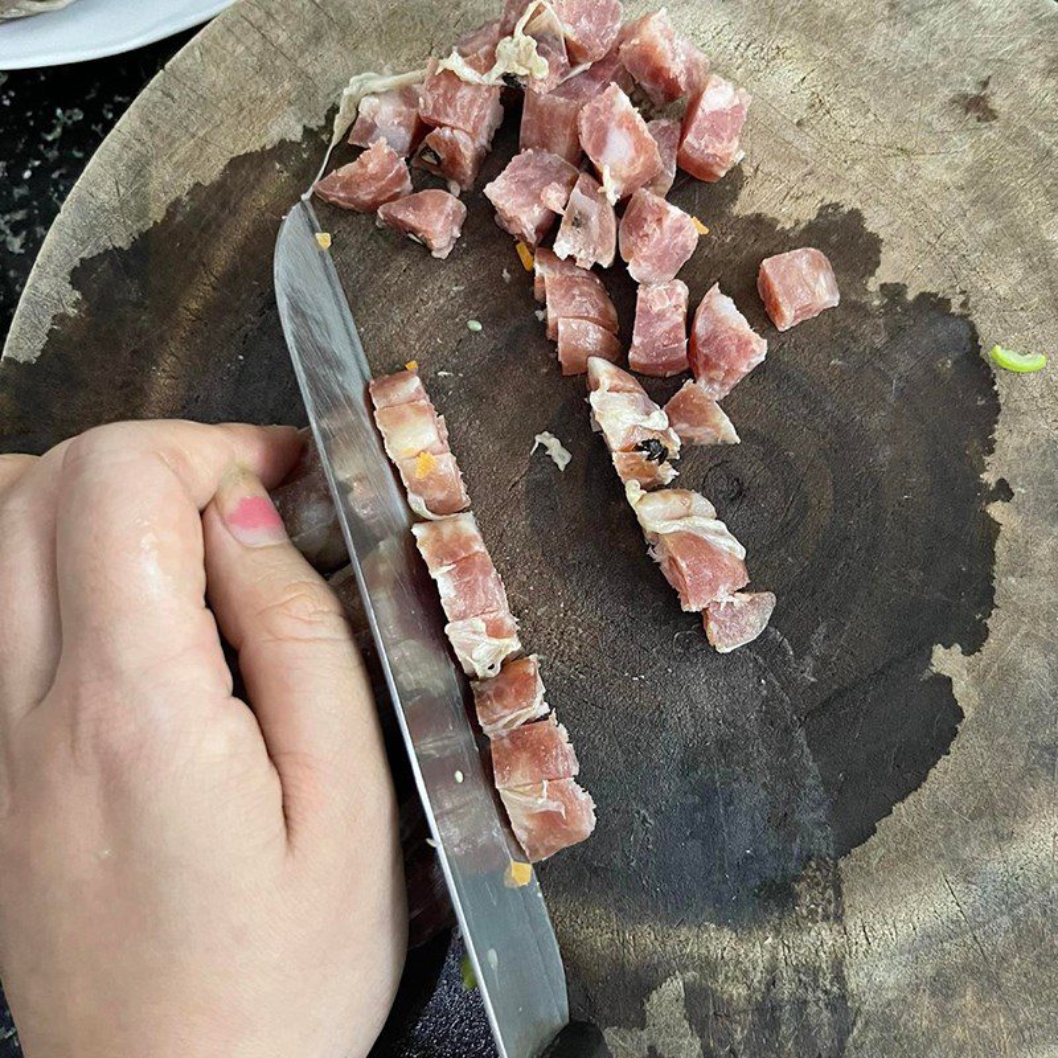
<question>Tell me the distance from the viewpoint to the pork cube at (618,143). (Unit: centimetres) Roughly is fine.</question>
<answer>33</answer>
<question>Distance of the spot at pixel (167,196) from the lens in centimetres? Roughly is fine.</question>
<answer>34</answer>
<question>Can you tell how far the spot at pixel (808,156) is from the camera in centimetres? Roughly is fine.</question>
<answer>34</answer>
